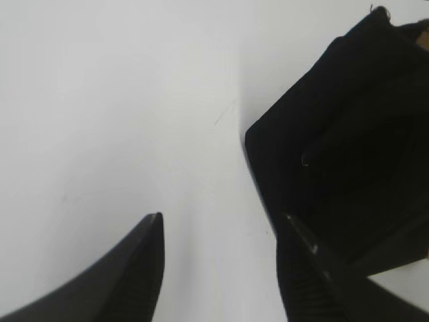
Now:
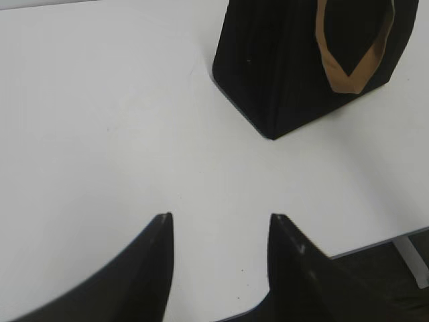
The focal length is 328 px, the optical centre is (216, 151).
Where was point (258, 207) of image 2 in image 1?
out of view
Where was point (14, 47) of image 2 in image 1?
out of view
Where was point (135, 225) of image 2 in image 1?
out of view
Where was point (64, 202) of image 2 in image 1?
out of view
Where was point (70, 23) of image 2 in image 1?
out of view
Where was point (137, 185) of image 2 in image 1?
out of view
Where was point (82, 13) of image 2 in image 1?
out of view
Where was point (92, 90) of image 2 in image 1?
out of view
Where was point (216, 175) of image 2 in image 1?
out of view
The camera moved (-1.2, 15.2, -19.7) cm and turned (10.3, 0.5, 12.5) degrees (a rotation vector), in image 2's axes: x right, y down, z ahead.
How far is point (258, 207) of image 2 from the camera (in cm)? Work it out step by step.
In image 1: out of view, so can't triangulate
Depth by eye ≈ 39.2 cm
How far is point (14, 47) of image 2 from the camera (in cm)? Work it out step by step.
In image 1: out of view, so can't triangulate
Depth by eye ≈ 49.7 cm
